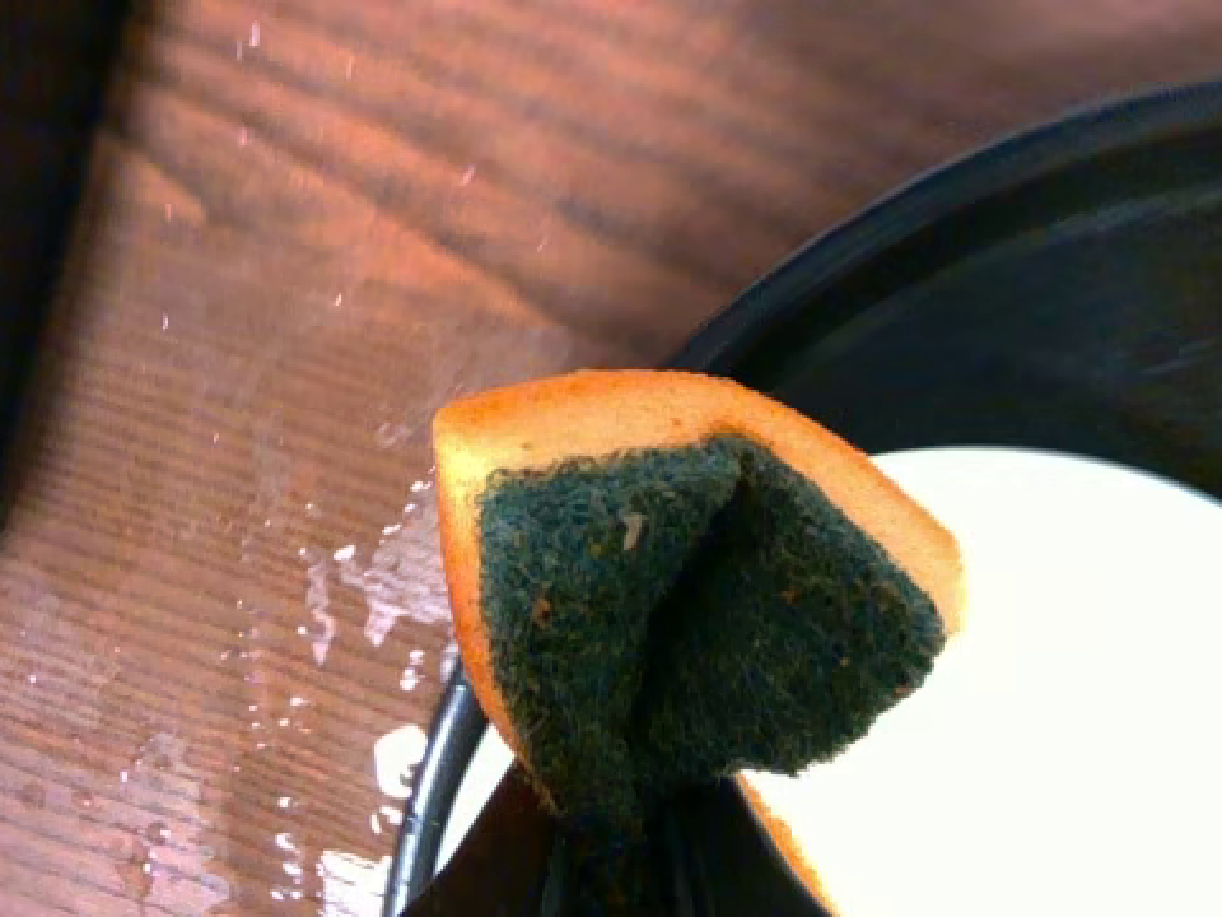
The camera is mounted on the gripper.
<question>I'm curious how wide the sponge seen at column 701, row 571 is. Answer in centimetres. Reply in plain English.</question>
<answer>Edge to edge, the sponge seen at column 701, row 571 spans 4.0 centimeters.</answer>
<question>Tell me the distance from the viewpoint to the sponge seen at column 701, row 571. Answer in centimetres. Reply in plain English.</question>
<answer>From where the picture was taken, the sponge seen at column 701, row 571 is about 7.6 centimeters away.</answer>
